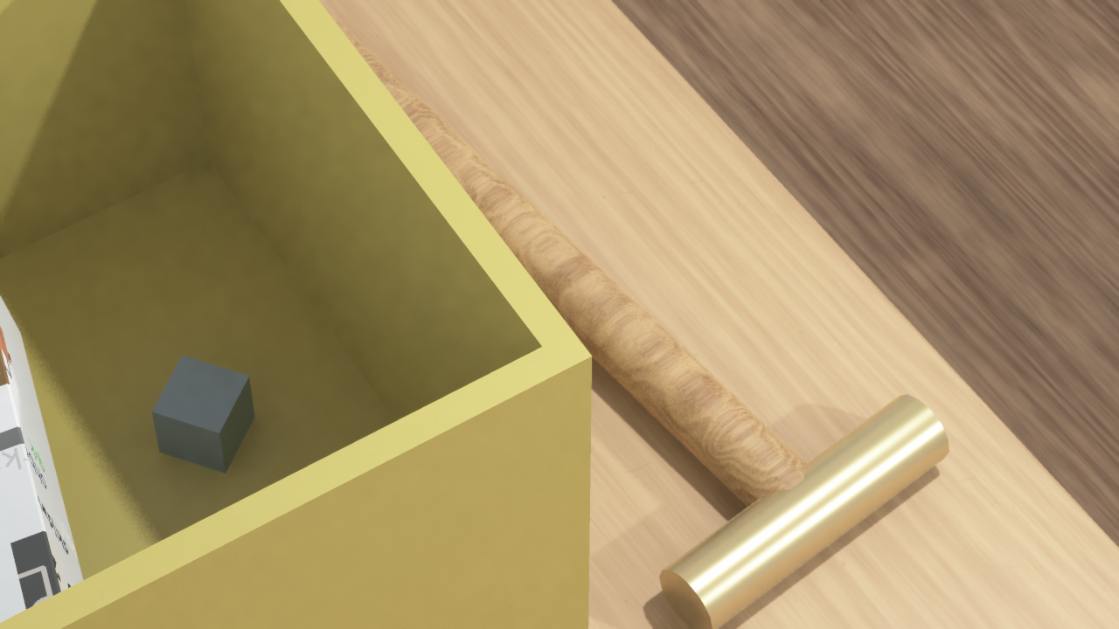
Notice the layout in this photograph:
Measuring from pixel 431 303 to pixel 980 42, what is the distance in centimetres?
126.7

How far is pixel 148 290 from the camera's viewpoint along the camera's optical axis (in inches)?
45.86

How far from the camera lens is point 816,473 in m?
1.091

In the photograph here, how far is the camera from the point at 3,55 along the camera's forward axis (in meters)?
1.094

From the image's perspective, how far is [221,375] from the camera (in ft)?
3.648

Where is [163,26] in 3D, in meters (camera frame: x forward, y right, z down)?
(1.130, -0.139, -0.102)

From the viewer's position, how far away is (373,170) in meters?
1.018

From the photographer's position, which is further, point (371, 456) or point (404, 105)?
point (404, 105)

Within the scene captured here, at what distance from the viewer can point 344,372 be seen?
45.02 inches

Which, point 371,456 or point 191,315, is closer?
point 371,456

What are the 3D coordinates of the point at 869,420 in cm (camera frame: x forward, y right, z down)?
(110.9, 10.7, 3.7)

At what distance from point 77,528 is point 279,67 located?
178 millimetres

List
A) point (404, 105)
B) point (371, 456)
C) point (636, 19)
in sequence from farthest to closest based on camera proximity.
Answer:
point (636, 19)
point (404, 105)
point (371, 456)

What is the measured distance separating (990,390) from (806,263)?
0.909 m

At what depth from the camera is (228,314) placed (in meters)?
1.159

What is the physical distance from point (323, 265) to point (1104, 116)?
117.2 centimetres

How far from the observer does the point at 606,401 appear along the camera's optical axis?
114.0 centimetres

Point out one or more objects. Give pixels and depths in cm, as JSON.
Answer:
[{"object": "hammer", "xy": [697, 405], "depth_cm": 110.9}]
